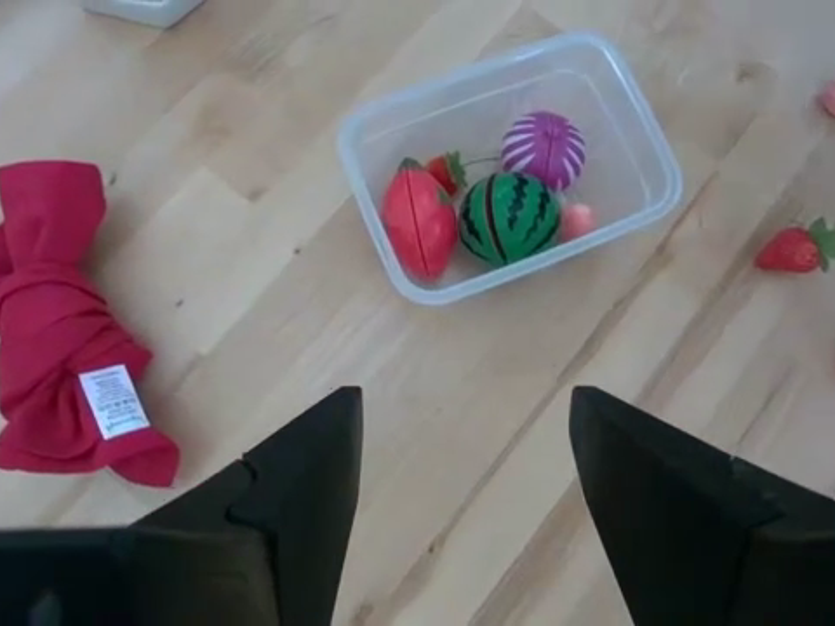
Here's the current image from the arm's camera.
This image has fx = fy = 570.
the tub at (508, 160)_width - 0.123 m
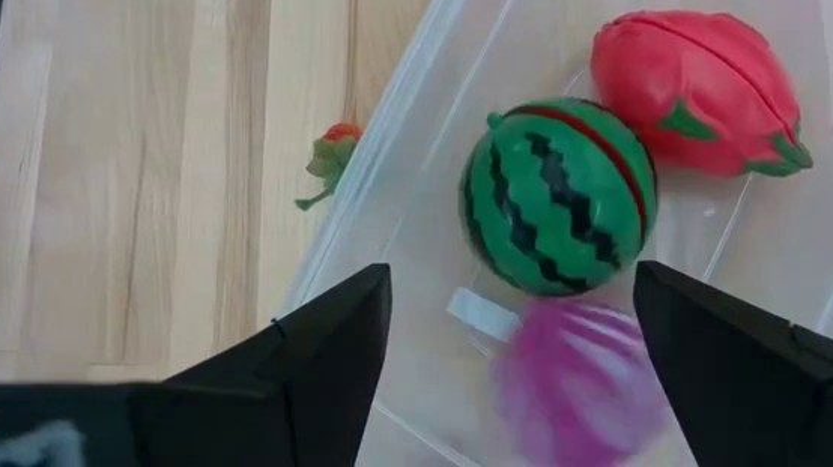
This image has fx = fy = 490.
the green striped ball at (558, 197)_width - 0.059 m
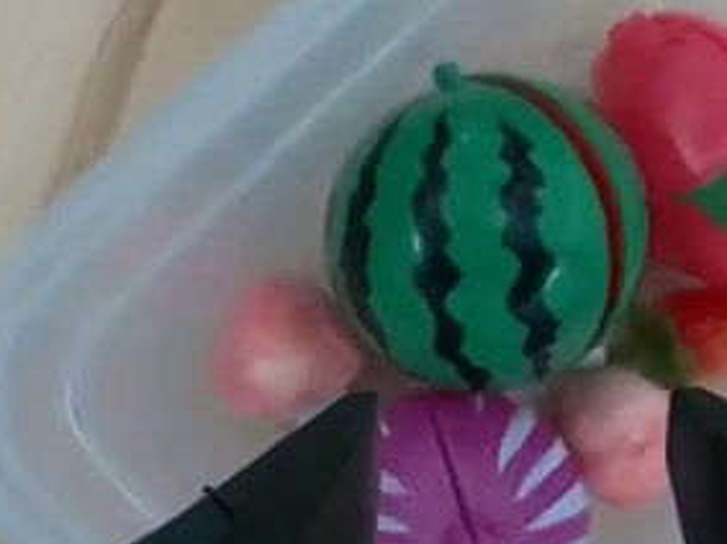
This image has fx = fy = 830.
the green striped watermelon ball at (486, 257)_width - 0.059 m
